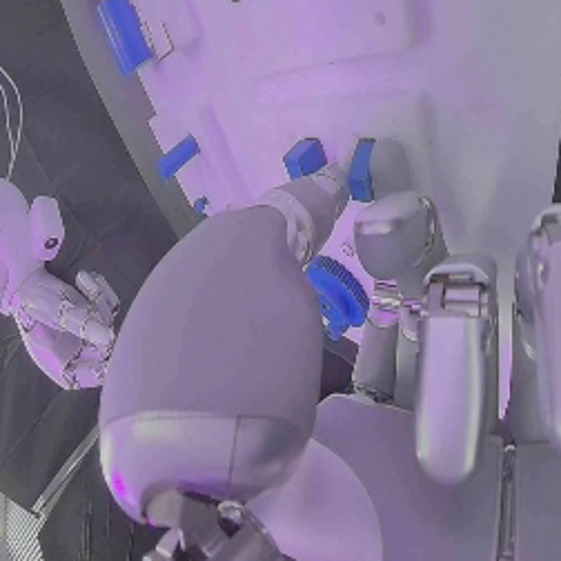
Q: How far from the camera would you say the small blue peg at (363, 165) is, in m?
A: Approximately 0.121 metres.
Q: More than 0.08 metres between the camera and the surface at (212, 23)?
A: yep
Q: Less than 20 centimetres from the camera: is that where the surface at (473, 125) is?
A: yep
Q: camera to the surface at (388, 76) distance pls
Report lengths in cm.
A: I'd say 10.1 centimetres.
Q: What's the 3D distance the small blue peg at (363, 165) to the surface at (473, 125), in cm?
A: It's about 4.8 centimetres.
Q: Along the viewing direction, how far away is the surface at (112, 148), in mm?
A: Somewhere near 1007 millimetres.
